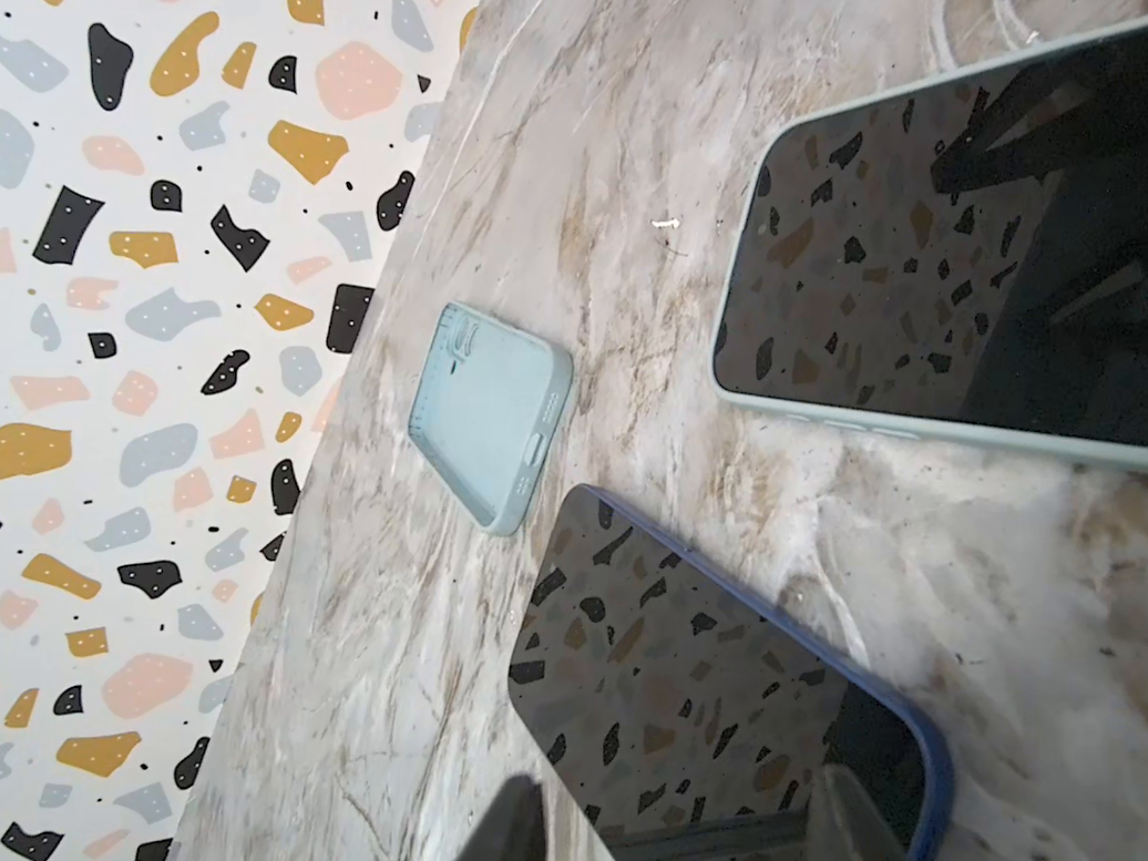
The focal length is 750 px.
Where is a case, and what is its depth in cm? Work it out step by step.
Location: (492, 392)
Opposite edges: (454, 493), (514, 328)
Size in pixels = sqrt((514 - 454)**2 + (493 - 328)**2) = 176 px
Actual size ~ 7.4 cm
Distance from the camera = focal length * actual size / size in pixels = 750 * 7.4 / 176 = 31.5 cm
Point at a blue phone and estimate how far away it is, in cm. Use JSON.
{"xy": [684, 701], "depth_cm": 18.1}
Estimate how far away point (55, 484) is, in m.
0.560
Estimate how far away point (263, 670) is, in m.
0.541
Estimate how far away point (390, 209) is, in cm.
62.4
